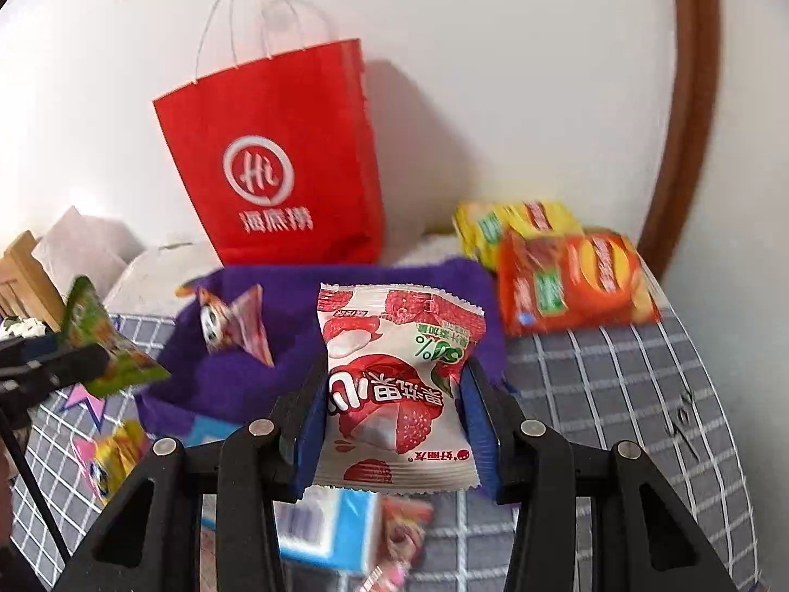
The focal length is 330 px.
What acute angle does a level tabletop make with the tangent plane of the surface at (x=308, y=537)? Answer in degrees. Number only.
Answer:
5
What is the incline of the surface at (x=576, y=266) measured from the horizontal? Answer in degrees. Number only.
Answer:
35
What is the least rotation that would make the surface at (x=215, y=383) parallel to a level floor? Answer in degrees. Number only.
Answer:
1
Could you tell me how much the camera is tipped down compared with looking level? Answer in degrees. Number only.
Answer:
45
